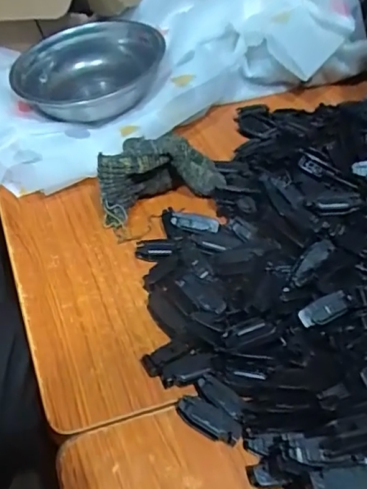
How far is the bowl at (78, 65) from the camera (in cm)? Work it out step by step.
Edge pixels: (10, 86), (166, 43)
Real size ≈ 22.2 cm
Size in the image = √((166 − 10)² + (86 − 43)²) = 162 px
Focal length ≈ 480 px
Depth = focal length × real size / size in the image = 480 × 22.2 / 162 = 65.8 cm
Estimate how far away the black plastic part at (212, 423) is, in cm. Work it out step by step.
Edge pixels: (178, 400), (239, 438)
Real size ≈ 5.4 cm
Size in the image = √((239 − 178)² + (438 − 400)²) = 72 px
Depth = focal length × real size / size in the image = 480 × 5.4 / 72 = 36.0 cm
